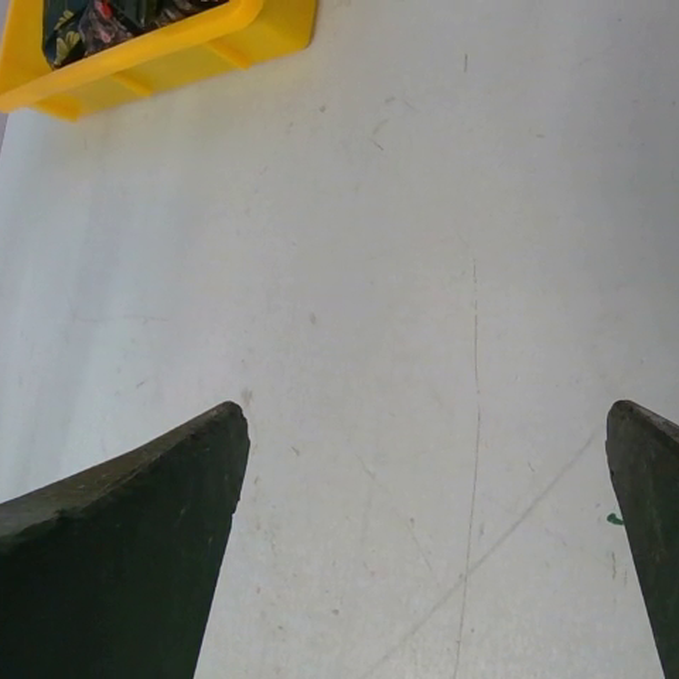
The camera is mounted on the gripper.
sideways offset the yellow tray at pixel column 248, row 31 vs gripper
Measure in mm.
It's 111 mm left.
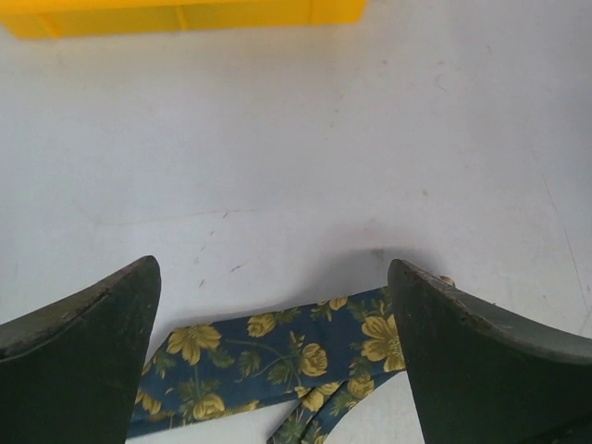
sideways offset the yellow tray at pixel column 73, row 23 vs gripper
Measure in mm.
It's 190 mm left.
